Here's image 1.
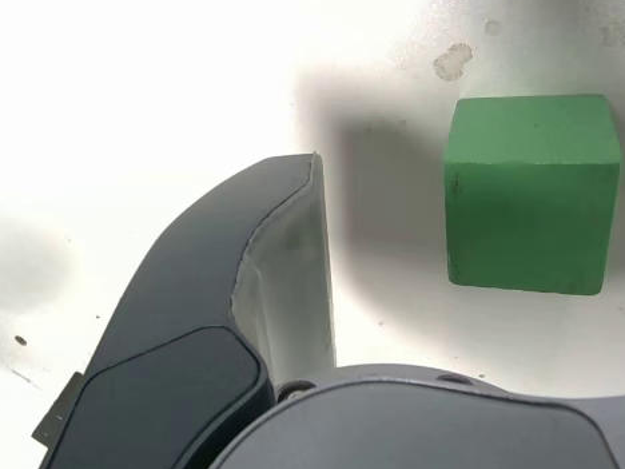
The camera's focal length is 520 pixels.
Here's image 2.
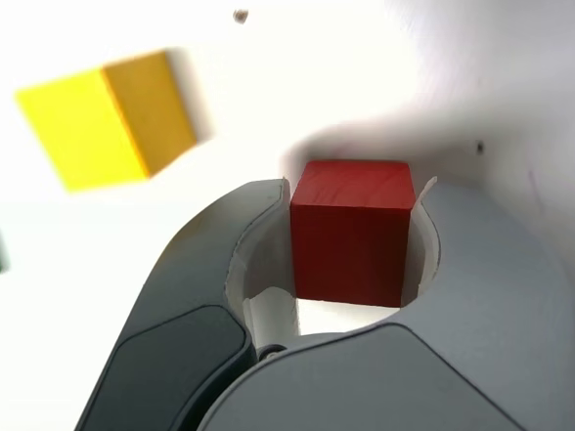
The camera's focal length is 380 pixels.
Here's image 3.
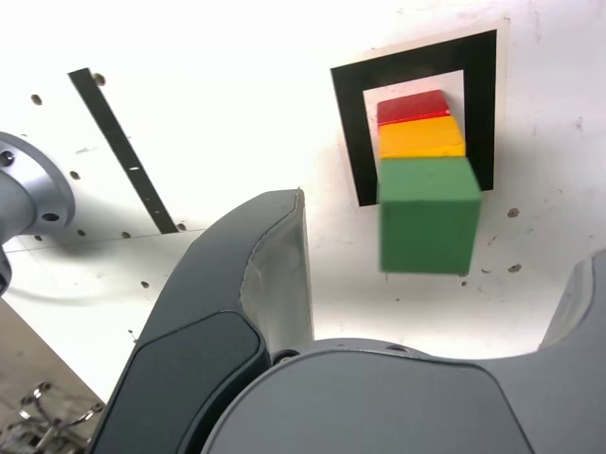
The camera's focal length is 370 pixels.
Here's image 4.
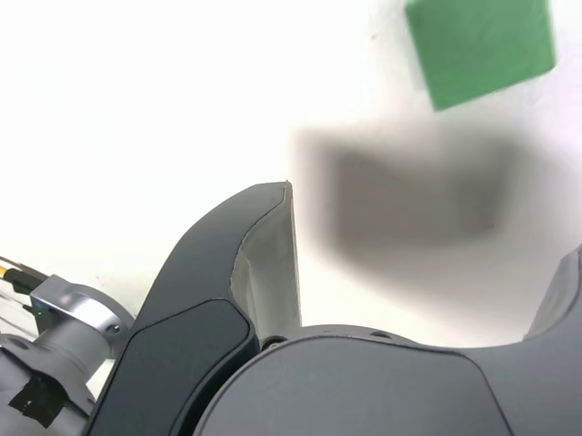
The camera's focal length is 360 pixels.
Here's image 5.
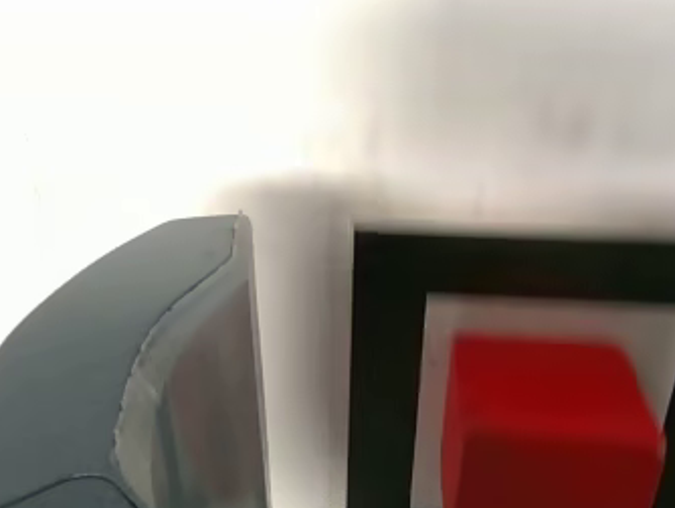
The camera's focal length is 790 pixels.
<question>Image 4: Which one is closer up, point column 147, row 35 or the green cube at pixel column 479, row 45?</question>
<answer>The green cube at pixel column 479, row 45.</answer>
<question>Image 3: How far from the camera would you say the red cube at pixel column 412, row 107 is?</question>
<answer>Roughly 8.6 inches.</answer>
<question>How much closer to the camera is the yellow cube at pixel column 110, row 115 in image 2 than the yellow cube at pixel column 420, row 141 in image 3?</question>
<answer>2.3 inches.</answer>
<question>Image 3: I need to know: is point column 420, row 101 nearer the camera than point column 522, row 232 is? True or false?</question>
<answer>True.</answer>
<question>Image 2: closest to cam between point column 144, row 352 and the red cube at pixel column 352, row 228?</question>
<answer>Point column 144, row 352.</answer>
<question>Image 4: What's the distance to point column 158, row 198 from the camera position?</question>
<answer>Roughly 10.3 inches.</answer>
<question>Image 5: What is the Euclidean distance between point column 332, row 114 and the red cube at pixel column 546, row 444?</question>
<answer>Roughly 3.3 inches.</answer>
